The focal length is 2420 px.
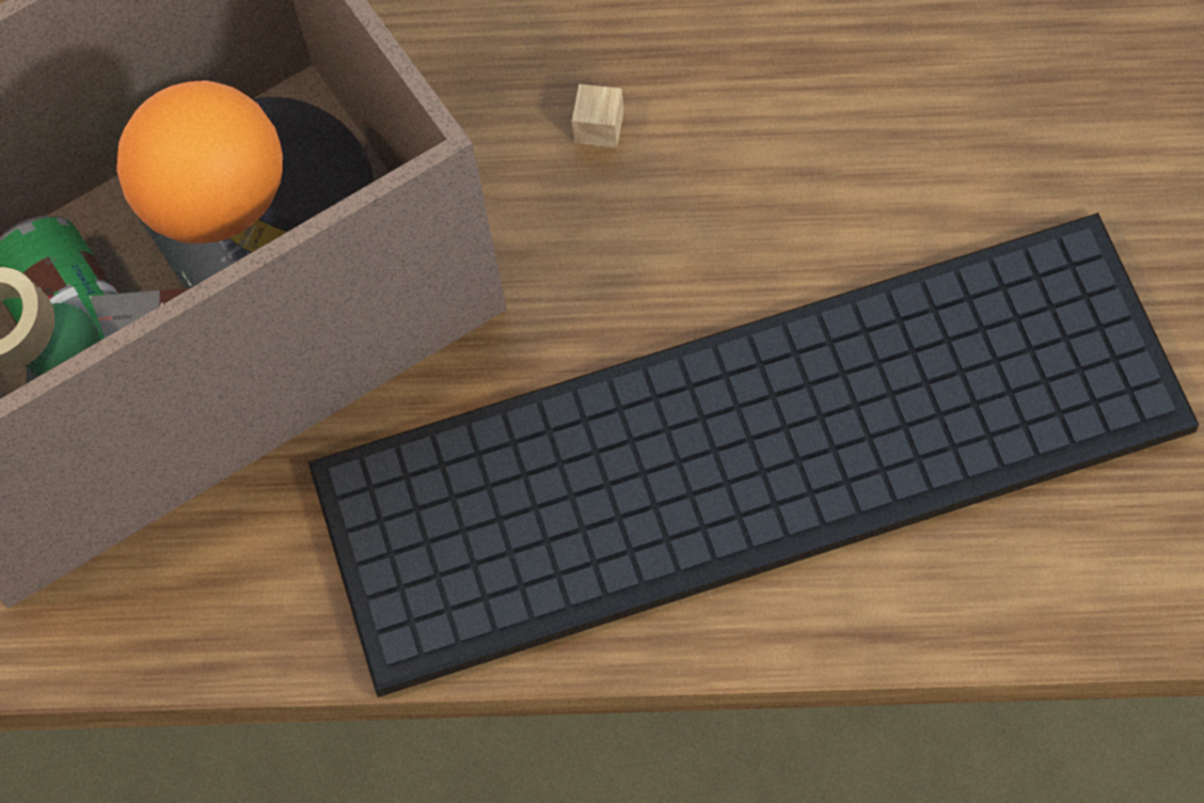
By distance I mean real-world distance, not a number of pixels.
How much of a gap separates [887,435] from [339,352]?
0.28m

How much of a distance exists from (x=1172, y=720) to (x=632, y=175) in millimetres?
784

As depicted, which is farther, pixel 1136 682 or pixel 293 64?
pixel 293 64

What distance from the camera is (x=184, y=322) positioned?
1109 mm

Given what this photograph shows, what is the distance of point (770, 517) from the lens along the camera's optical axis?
1.21 meters

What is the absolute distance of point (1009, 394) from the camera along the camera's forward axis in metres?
1.23

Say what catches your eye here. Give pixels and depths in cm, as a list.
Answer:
- block (597, 116): 130.3 cm

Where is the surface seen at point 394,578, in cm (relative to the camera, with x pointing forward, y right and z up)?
(120.4, -10.3, -8.8)

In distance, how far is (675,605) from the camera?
1207 millimetres

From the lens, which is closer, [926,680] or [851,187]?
[926,680]

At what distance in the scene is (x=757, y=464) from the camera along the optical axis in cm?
122.2

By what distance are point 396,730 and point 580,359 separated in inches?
27.65

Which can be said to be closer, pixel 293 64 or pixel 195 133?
pixel 195 133

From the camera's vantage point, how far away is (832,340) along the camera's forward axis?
1248 mm

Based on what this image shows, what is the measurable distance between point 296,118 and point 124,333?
188mm

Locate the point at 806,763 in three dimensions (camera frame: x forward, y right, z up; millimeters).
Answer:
(1864, 158, -280)

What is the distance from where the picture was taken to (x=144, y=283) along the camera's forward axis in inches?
51.17

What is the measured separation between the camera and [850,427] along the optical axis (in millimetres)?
1224
